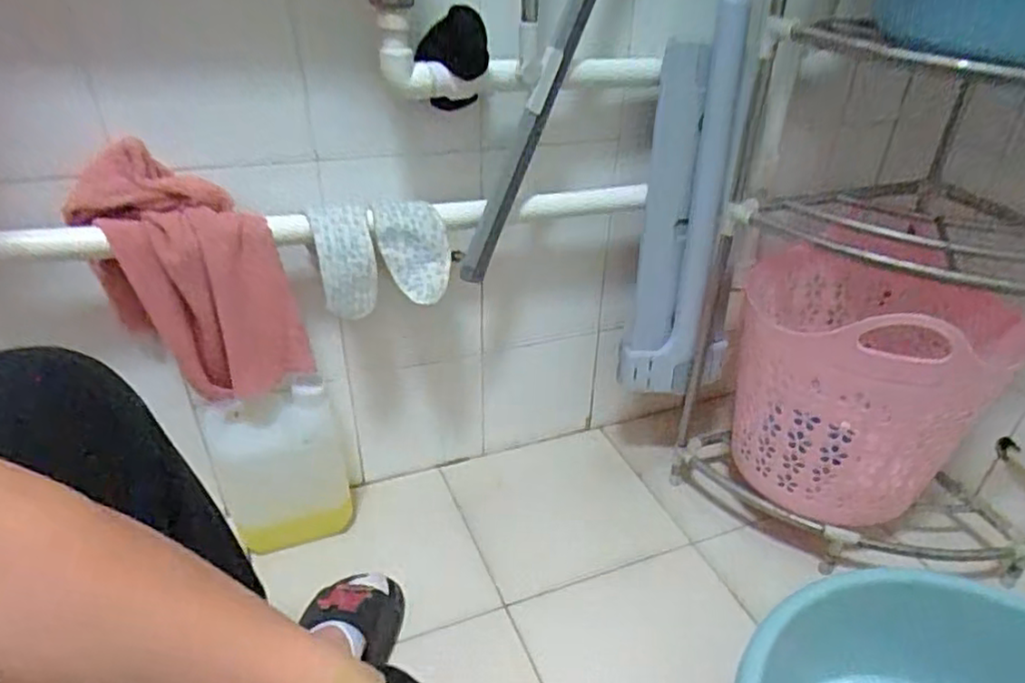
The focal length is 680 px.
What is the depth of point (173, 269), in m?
0.716
